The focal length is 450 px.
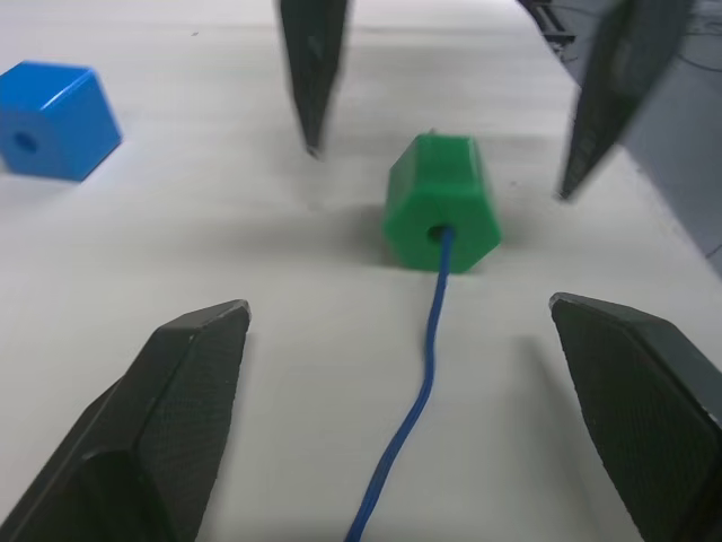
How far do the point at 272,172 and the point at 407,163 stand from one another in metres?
0.06

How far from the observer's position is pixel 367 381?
0.10 metres

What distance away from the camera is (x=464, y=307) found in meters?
0.12

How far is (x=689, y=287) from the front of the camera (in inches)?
5.01

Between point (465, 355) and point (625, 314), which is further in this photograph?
point (465, 355)

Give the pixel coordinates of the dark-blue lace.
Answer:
[419, 398]

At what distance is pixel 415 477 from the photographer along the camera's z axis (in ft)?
0.29

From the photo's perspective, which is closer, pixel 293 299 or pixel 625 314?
pixel 625 314

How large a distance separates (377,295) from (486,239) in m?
0.03

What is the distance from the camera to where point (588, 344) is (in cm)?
8.4

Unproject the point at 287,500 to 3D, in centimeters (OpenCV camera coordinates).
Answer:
(-1.4, 4.5, 8.6)

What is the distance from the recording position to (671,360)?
0.211ft

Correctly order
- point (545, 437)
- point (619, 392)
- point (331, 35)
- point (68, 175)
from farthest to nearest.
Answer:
1. point (68, 175)
2. point (331, 35)
3. point (545, 437)
4. point (619, 392)

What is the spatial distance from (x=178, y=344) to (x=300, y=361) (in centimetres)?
4.2

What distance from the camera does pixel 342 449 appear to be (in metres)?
0.09

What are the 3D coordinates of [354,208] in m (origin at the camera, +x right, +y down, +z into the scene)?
(-0.002, -0.020, 0.147)

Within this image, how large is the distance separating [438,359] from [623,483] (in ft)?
0.15

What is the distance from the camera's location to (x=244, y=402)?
0.329 feet
